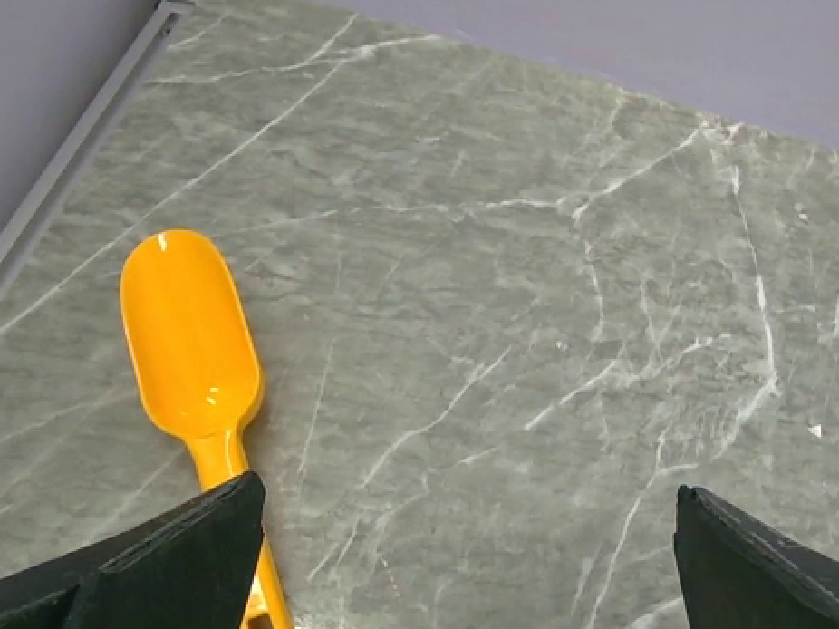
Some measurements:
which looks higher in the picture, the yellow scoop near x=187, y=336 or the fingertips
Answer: the yellow scoop near x=187, y=336
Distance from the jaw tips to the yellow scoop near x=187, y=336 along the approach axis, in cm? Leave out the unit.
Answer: 17.7
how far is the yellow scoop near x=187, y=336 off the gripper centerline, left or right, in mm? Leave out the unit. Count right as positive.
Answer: -155
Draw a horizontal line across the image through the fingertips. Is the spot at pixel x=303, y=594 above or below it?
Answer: below
